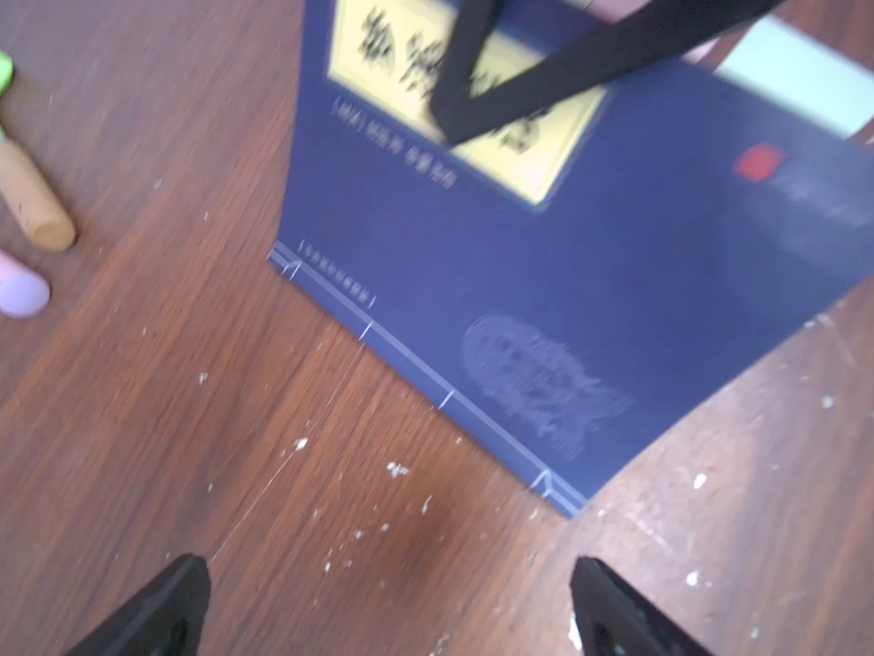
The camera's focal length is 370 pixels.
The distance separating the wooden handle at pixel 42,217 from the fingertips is 0.26 m.
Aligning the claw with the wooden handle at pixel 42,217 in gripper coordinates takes 0.20 m left and 0.06 m up.
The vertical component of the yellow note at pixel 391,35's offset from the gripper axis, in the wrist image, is 0.12 m up.
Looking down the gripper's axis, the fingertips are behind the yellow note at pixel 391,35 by 0.09 m.
